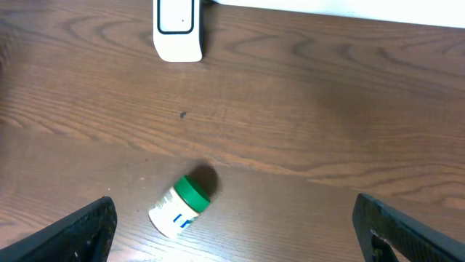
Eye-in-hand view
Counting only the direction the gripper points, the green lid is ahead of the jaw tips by 23.1 cm.
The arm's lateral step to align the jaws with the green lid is 6.6 cm to the left.
